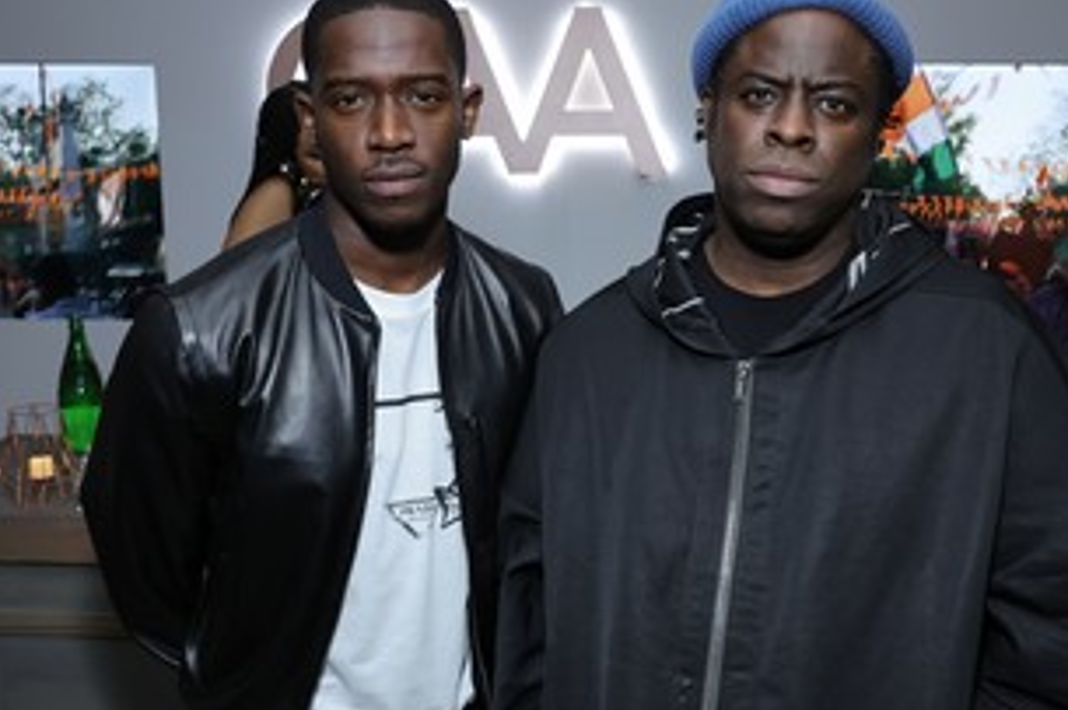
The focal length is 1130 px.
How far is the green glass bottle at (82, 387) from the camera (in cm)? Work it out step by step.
Edge pixels: (80, 317), (80, 458)
Actual size ≈ 31.7 cm
Size in the image = 458 − 317 = 141 px
Depth = focal length × actual size ÷ size in the image = 1130 × 31.7 ÷ 141 = 254.0 cm
